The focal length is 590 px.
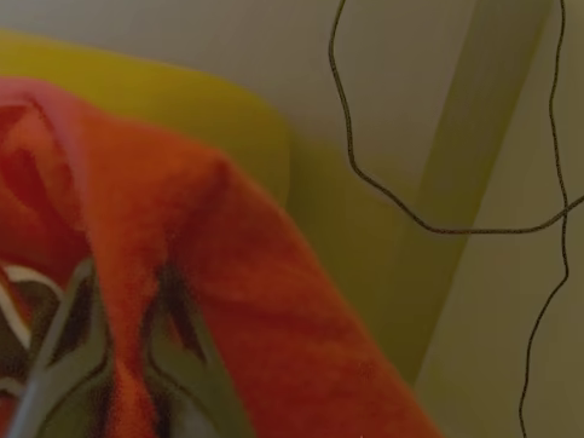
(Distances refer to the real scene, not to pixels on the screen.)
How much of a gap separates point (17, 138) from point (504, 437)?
1019 millimetres

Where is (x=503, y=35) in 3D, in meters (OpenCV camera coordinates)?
(0.260, -0.233, 0.846)

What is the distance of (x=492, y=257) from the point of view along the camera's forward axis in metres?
0.994

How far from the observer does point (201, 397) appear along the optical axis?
3.01 inches

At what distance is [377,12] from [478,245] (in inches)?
15.58

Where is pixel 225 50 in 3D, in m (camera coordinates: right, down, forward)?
(-0.104, -0.270, 0.958)

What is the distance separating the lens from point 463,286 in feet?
3.356

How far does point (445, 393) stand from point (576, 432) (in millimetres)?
180

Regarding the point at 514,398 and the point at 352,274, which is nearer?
the point at 352,274

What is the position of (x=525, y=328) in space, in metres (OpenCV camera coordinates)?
(0.327, 0.159, 0.972)

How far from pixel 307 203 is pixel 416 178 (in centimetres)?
15.1

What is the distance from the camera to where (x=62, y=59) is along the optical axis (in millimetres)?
799

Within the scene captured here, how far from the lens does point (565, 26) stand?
92.6 centimetres

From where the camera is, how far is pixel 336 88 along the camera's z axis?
85.3cm

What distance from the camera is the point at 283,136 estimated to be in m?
0.845

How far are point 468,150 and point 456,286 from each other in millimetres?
244

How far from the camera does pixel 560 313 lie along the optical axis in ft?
3.099

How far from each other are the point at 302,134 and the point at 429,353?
1.418ft

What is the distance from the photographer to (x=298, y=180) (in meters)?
0.888
